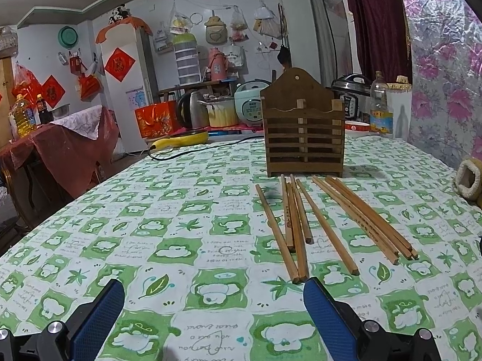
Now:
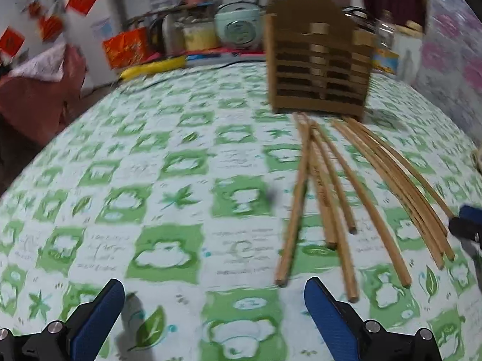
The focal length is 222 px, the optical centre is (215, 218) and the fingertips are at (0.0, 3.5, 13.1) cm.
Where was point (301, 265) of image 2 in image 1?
[265, 258]
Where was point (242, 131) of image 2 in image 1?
[240, 189]
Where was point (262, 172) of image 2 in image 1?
[249, 212]
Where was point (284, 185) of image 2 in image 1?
[262, 219]
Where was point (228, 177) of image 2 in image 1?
[225, 214]
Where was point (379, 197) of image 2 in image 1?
[339, 222]
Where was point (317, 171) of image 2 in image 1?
[288, 209]
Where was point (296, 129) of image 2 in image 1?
[281, 185]
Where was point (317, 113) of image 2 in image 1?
[303, 174]
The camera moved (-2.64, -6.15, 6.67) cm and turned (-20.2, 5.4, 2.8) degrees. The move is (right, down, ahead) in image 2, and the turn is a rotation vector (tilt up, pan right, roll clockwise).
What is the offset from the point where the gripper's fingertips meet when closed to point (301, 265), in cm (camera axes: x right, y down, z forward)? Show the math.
Same point in image 1: (265, 258)
Lens distortion: small
Without the rotation = (265, 258) rotated by (20.2, -5.4, -2.8) degrees = (243, 177)
Shift in y = 177 - 265 = -88 px
Pixels from centre = 177 - 218 = -41 px
Depth = (focal length × move down - pixels from centre × move ahead) / shift = (222 × (-6.15) - (-41) × 6.67) / (-88) = (-1365.3 - (-273.47)) / (-88) = -1091.83 / (-88) = 12.4 cm
Right of the camera ≈ 5.2 cm
Down from the camera ≈ 2.8 cm
Offset = (right, down, depth) - fingertips = (5.2, 2.8, 12.4) - (0.0, 3.5, 13.1) = (5.2, -0.7, -0.7) cm
If I closed now, would that point be between the fingertips? no
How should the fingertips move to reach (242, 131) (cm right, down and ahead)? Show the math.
Same point in image 1: (240, 189)
Lens distortion: too large to triangulate
Depth ≈ 22.9 cm
Right of the camera ≈ 3.0 cm
Down from the camera ≈ -9.6 cm
Offset = (right, down, depth) - fingertips = (3.0, -9.6, 22.9) - (0.0, 3.5, 13.1) = (3.0, -13.1, 9.8) cm
If I closed now, would that point be between the fingertips? no
